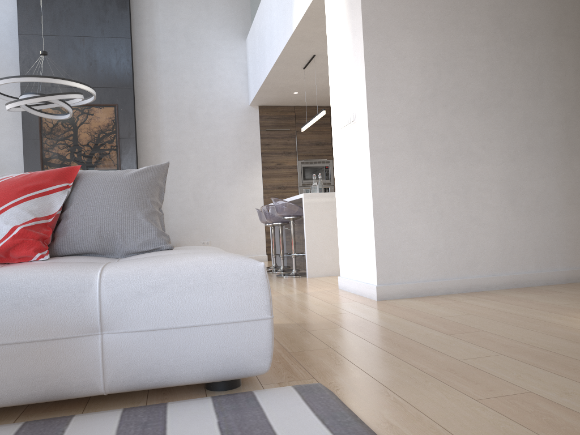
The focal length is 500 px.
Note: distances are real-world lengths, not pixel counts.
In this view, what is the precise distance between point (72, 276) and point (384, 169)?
2331mm

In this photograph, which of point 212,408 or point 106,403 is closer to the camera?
point 212,408

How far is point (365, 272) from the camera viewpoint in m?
3.51

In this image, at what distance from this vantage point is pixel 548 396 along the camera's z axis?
1.40 meters

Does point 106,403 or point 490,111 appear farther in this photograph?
point 490,111

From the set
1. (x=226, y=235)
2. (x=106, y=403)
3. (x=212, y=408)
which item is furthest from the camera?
(x=226, y=235)

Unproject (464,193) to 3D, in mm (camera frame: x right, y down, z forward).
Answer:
(1207, -167, 3482)

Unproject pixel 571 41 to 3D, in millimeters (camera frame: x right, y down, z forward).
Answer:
(2093, -1310, 3730)

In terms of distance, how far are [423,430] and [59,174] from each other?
174 cm

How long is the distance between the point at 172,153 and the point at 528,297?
5864mm

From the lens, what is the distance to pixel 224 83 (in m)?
7.95

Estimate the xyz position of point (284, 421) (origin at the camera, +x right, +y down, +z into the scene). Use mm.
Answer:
(-14, 523, 1287)

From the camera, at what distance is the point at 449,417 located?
1.29 meters

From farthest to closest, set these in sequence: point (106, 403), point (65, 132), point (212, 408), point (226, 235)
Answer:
point (226, 235) → point (65, 132) → point (106, 403) → point (212, 408)

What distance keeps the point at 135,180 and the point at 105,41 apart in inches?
233

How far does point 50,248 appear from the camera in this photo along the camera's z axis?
2043mm

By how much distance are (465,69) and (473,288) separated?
4.99 feet

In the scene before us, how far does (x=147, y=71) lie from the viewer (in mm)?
7693

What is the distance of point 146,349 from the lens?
4.78 ft

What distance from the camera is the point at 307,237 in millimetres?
5036

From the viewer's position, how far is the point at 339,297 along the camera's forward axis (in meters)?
3.56

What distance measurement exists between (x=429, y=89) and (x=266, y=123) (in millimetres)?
4874

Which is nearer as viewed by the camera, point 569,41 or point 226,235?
point 569,41
